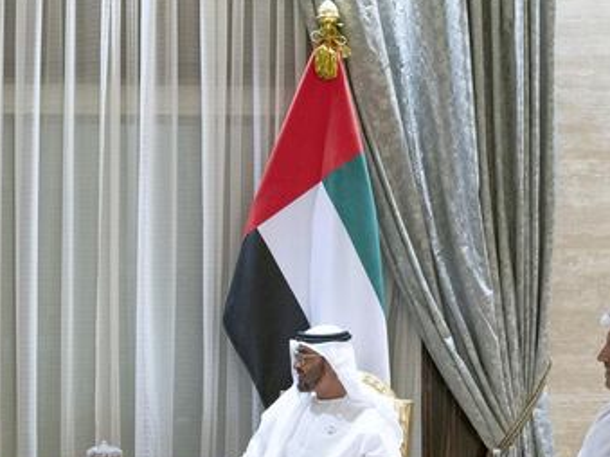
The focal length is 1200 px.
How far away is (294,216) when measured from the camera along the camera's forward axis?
208 inches

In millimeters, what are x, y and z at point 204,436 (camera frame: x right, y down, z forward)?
(-447, 930, 5328)

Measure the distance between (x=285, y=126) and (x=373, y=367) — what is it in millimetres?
1116

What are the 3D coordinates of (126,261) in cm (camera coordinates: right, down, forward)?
(-80, 15, 539)

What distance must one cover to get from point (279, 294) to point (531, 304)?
1.14m

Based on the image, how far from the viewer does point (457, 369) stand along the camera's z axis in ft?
17.6

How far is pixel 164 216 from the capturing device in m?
5.40

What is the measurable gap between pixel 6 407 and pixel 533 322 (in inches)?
94.4

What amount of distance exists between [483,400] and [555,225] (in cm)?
85

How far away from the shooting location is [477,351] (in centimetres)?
543

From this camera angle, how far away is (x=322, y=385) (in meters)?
4.56

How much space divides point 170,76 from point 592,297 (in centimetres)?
216

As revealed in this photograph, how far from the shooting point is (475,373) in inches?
213

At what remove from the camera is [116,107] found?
5.36 m

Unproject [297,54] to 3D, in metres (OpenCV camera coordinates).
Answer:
(-0.04, -0.77, 5.50)

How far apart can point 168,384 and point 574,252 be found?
194 centimetres

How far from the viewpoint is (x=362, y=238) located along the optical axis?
5.26 metres

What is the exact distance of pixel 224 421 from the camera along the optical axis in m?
5.43
